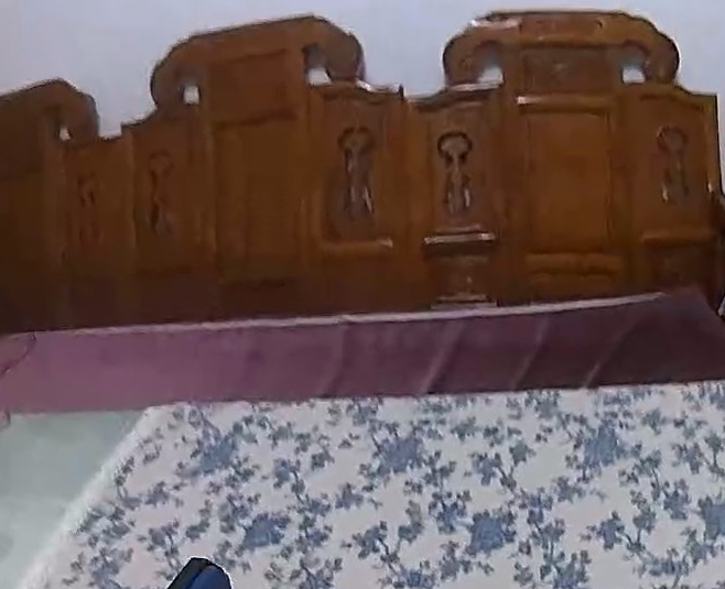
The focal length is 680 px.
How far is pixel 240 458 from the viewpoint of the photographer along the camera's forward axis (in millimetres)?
797

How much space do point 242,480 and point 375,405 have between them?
21.2 centimetres

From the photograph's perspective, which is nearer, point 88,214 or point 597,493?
point 597,493

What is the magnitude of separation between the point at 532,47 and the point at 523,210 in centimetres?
37.2

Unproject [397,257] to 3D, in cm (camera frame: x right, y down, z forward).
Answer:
(7.6, -8.3, 150.3)

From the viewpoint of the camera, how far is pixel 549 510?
630mm

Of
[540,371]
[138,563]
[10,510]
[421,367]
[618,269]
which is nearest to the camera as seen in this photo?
[138,563]

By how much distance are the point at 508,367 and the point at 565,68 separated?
0.702m

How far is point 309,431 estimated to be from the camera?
840 millimetres

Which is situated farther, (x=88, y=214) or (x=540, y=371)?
(x=88, y=214)

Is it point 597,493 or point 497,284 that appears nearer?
point 597,493

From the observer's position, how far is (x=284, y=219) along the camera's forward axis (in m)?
1.547

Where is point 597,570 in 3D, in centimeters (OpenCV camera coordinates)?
(20.3, 24.5, 53.7)

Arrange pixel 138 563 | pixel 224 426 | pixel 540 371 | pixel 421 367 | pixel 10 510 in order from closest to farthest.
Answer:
pixel 138 563 < pixel 10 510 < pixel 224 426 < pixel 540 371 < pixel 421 367

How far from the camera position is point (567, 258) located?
143.8cm

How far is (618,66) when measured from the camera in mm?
1379

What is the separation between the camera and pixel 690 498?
0.606 meters

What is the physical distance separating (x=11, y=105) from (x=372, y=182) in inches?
41.68

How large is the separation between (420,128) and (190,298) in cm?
66.7

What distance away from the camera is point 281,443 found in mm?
819

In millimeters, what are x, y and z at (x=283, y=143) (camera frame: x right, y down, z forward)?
(-189, -346, 1535)

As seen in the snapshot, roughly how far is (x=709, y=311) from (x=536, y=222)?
1.388 feet

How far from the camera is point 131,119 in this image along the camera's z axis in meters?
1.630
